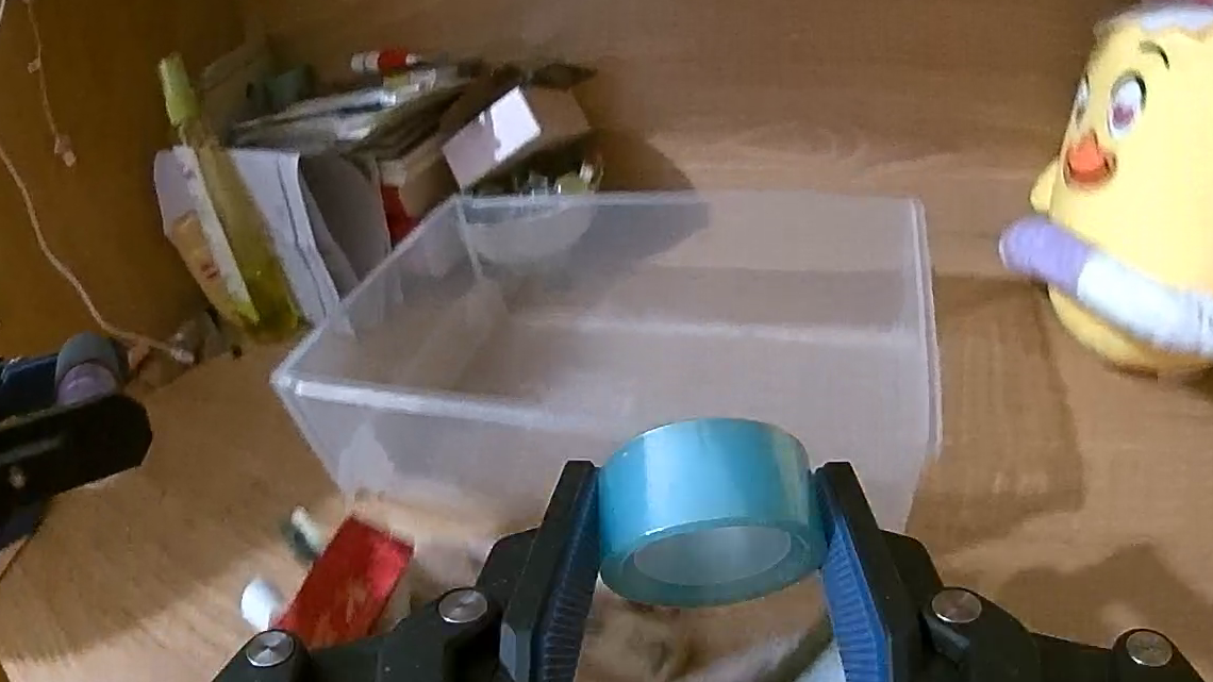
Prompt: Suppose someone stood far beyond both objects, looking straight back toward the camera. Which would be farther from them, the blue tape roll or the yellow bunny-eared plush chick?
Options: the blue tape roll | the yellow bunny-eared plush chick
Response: the blue tape roll

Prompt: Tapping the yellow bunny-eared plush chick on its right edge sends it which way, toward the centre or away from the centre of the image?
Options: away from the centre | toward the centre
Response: toward the centre

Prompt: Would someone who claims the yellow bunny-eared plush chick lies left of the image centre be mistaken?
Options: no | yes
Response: yes

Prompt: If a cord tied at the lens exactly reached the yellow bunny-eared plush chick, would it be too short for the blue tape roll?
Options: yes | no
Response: no

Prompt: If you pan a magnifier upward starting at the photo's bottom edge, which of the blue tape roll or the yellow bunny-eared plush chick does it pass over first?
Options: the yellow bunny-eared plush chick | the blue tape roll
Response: the blue tape roll

